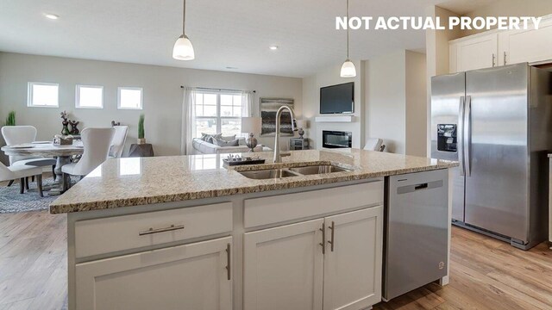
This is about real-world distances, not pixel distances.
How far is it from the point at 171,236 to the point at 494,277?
7.66ft

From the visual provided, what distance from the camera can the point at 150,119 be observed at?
22.6 ft

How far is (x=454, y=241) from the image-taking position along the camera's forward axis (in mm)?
2738

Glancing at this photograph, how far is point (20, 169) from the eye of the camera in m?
3.85

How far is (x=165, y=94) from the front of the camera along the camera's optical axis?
697 centimetres

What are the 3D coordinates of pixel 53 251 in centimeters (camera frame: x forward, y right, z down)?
(248, -197, 85)

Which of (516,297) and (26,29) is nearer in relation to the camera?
(516,297)

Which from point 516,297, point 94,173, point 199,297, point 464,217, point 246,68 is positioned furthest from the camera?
point 246,68

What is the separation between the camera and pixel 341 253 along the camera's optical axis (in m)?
1.51

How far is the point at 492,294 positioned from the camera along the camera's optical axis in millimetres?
1875

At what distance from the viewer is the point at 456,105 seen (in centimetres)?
297

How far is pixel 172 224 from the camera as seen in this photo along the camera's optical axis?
1.10 m

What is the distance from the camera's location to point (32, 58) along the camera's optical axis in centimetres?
588

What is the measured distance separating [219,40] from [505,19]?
3951 millimetres

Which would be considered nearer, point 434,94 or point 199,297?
point 199,297

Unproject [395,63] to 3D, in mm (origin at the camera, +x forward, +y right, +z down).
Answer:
(5520, 2349, -1806)

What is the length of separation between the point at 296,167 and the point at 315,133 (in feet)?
20.3

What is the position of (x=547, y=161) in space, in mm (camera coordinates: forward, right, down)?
(2646, 2557, 61)

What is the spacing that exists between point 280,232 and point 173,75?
669 cm

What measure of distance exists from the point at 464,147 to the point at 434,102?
2.05 feet

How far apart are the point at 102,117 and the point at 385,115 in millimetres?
6325

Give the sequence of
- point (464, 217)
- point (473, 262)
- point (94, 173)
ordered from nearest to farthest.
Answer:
1. point (94, 173)
2. point (473, 262)
3. point (464, 217)

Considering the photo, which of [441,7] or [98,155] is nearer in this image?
[441,7]
